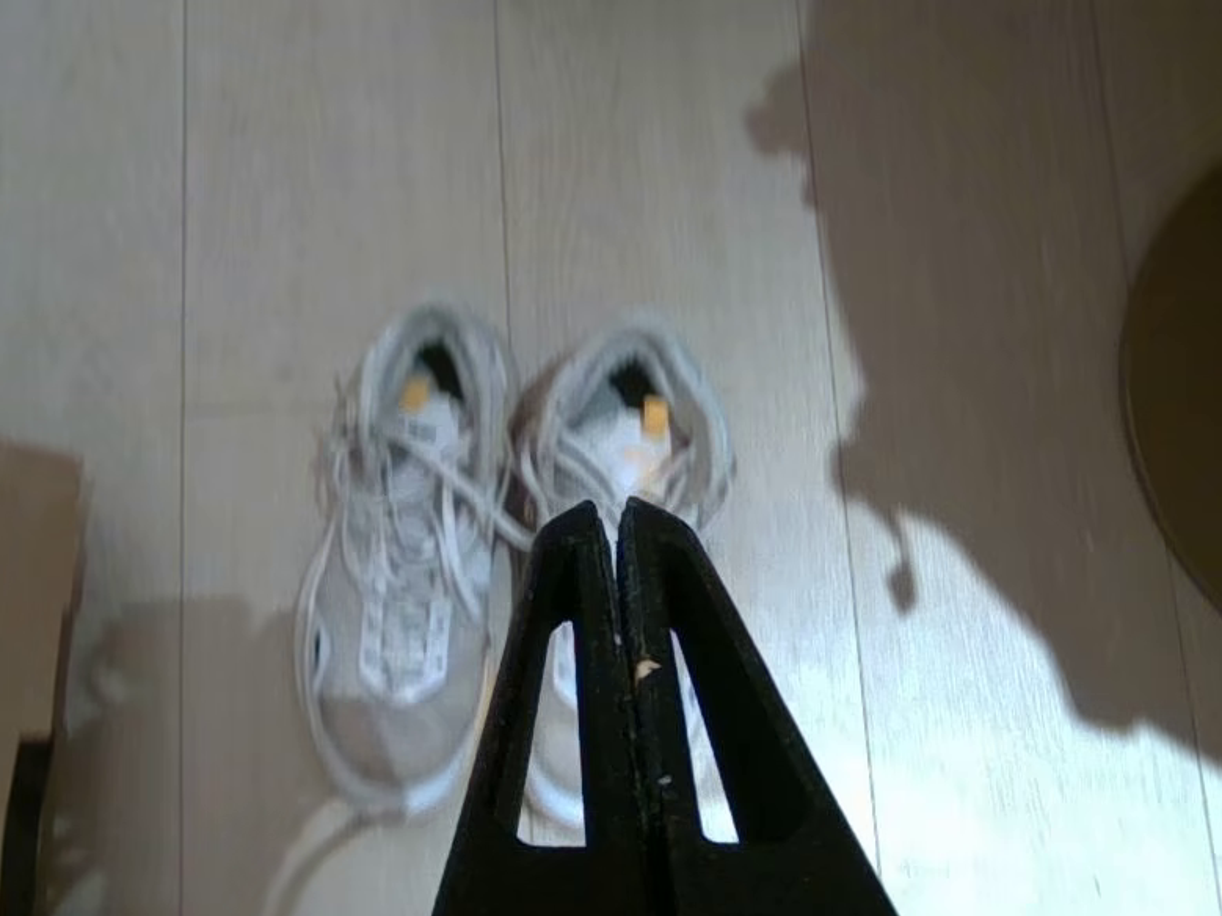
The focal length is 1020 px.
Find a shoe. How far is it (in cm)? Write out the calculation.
Pixel: (394, 590)
Opposite edges: (367, 813), (461, 310)
Span in the image = sqrt((461 - 367)^2 + (813 - 310)^2) = 512 px
Real span: about 27.2 cm
Distance = focal length * real span / span in the image = 1020 * 27.2 / 512 = 54.2 cm
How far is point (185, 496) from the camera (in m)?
0.620
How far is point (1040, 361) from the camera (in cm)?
64.0
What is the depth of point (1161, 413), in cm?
63.7
